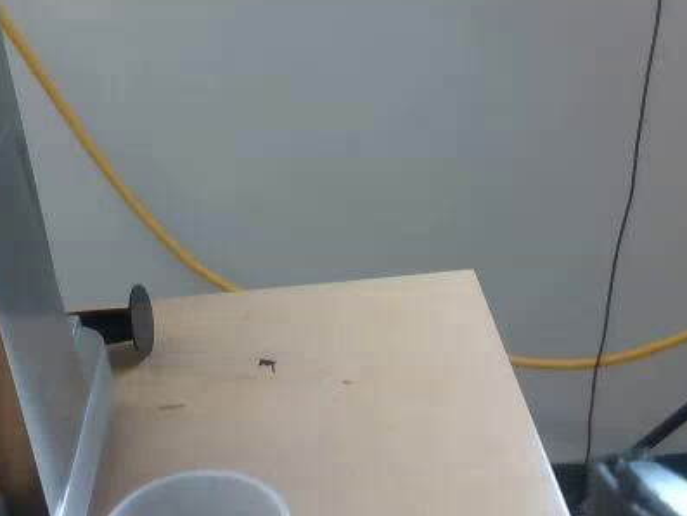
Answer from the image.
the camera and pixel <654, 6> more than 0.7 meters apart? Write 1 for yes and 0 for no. 1
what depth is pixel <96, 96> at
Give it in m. 1.146
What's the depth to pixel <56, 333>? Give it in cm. 55.1
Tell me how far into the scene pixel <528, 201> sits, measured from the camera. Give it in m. 1.221
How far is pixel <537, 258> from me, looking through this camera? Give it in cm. 125.7
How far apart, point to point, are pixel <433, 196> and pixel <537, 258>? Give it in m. 0.150
